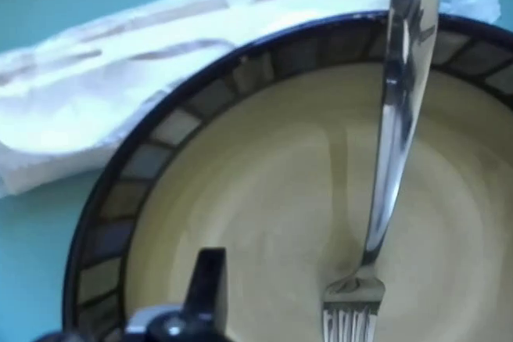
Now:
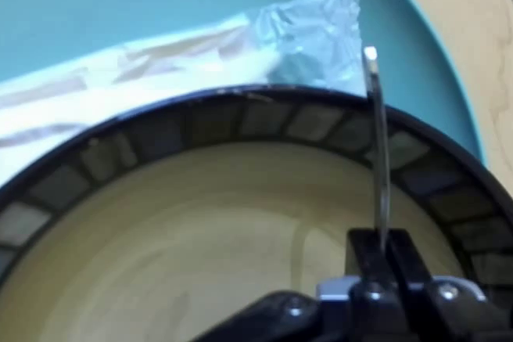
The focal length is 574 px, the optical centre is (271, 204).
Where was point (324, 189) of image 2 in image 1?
[440, 109]
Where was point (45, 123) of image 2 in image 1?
[192, 38]
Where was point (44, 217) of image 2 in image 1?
[196, 122]
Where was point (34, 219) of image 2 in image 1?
[189, 124]
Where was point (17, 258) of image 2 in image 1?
[173, 155]
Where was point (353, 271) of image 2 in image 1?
on the gripper
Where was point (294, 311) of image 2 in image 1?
on the gripper
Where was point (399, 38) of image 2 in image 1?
out of view
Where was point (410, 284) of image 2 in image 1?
on the gripper
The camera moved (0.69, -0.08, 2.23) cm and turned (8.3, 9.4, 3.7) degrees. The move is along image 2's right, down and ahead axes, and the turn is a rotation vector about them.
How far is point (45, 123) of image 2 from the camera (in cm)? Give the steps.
Same point in image 1: (192, 38)
Lens distortion: small
Corrected for the turn = (192, 38) rotated by (-8.3, -9.4, -3.7) degrees = (89, 129)
Shift in x = 89 − 45 = 44 px
Pixels from centre = 89 − 271 = -182 px
Depth = (focal length × move right − pixels from centre × move ahead) ÷ shift = (574 × 0.69 − (-182) × 2.23) ÷ 44 = (396.06 − (-405.86)) ÷ 44 = 801.92 ÷ 44 = 18.2 cm
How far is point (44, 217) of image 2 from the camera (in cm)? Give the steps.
Same point in image 1: (196, 122)
Lens distortion: small
Corrected for the turn = (196, 122) rotated by (-8.3, -9.4, -3.7) degrees = (96, 213)
Shift in x = 96 − 44 = 52 px
Pixels from centre = 96 − 271 = -175 px
Depth = (focal length × move right − pixels from centre × move ahead) ÷ shift = (574 × 0.69 − (-175) × 2.23) ÷ 52 = (396.06 − (-390.25)) ÷ 52 = 786.31 ÷ 52 = 15.1 cm
